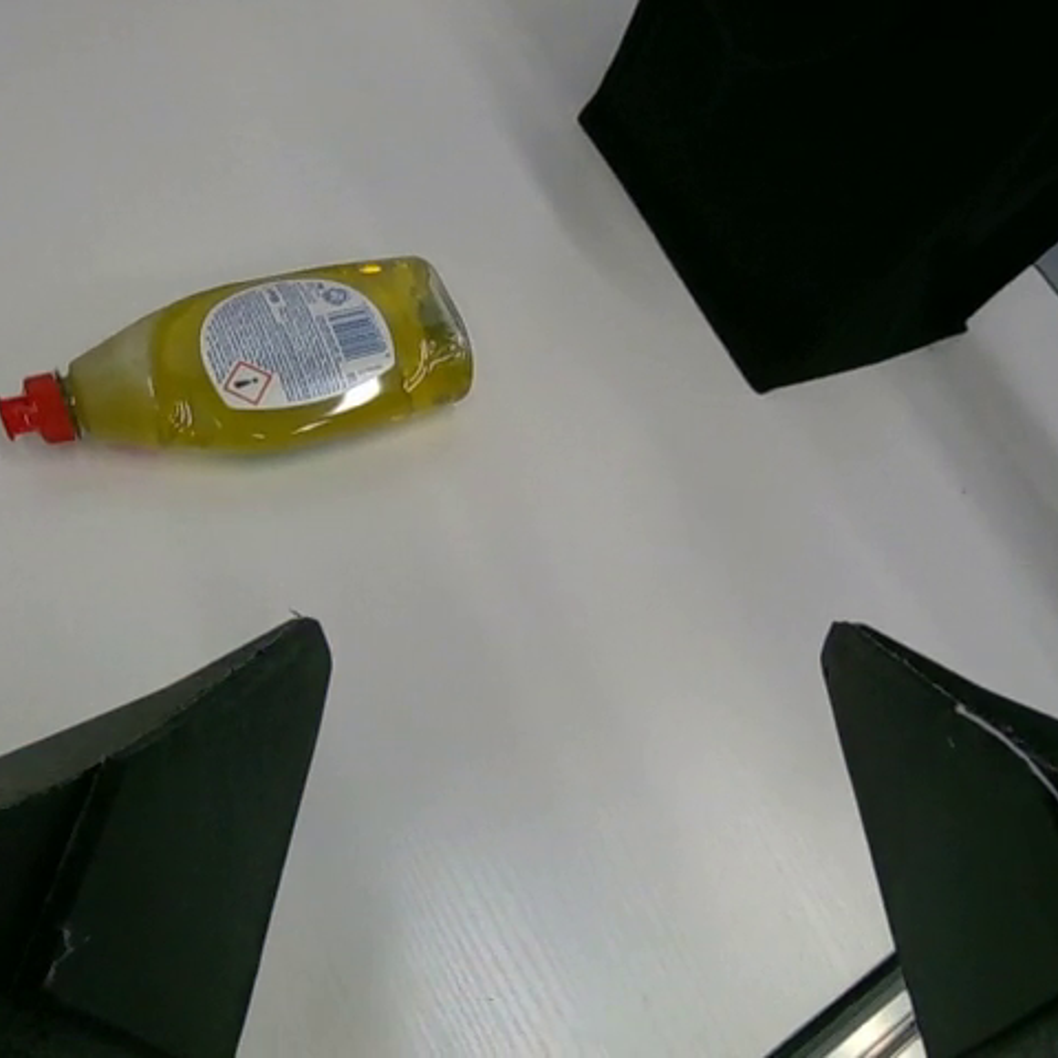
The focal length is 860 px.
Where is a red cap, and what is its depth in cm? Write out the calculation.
Pixel: (42, 413)
Endpoints: (3, 423), (66, 403)
Apparent span = √((66 − 3)² + (423 − 403)²) = 66 px
True span ≈ 2.6 cm
Depth = focal length × true span ÷ apparent span = 860 × 2.6 ÷ 66 = 33.9 cm
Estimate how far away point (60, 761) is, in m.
0.09
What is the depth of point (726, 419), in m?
0.53
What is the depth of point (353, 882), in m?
0.35
